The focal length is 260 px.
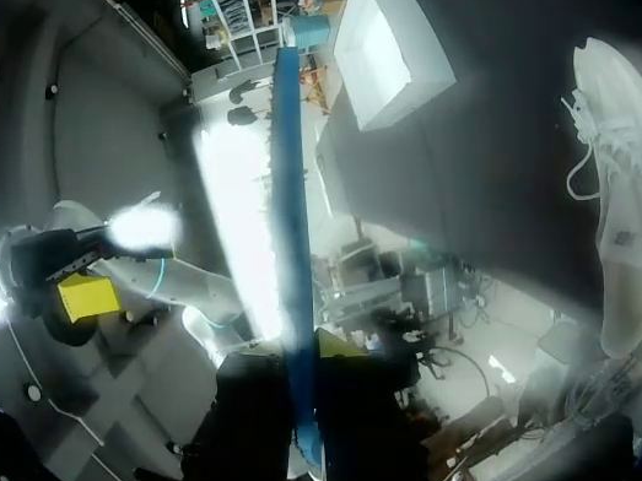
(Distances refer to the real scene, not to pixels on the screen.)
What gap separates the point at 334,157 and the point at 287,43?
9.095ft

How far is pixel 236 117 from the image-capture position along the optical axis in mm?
4053

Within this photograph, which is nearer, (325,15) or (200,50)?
(325,15)

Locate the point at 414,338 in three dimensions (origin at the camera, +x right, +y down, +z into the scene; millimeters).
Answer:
(1052, 1095, 2634)

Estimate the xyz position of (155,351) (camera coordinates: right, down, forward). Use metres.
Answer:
(-1.677, 1.152, 2.078)

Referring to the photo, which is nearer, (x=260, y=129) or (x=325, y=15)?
(x=325, y=15)

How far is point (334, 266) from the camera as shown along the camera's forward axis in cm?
464.1

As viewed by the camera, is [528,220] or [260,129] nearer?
[528,220]

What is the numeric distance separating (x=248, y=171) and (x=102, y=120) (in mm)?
2728

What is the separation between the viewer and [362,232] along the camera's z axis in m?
4.652

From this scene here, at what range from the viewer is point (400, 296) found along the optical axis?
84.44 inches

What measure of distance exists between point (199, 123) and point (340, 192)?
144.98 inches

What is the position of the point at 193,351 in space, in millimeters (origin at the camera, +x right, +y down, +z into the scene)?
(-1880, 1669, 3271)

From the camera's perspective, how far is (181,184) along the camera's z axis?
4.170 meters

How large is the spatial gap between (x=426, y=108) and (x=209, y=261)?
15.306 ft

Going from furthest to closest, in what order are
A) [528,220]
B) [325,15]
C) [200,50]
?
[200,50] > [325,15] > [528,220]

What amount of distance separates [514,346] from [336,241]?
11.902 feet

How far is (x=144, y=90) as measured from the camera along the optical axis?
8.904 feet

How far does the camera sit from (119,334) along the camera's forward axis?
6.158 feet

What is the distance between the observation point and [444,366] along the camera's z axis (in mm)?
2425

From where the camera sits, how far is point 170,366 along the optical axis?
99.73 inches

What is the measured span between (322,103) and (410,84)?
4.712 meters

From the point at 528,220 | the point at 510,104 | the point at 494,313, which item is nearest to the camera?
the point at 510,104
